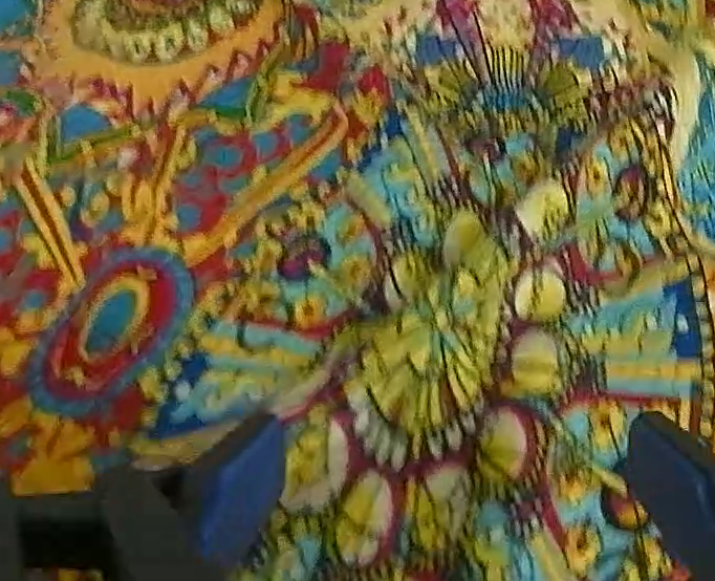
1. please estimate depth for the surface at <309, 170>
(Unit: inches)
12.5
2. Depth comparison between the surface at <315, 547> and the surface at <464, 212>: which is farther?
surface at <464, 212>
3. How far is it from the surface at <309, 170> over to the surface at <315, 547>? (Unit: inches)
6.2
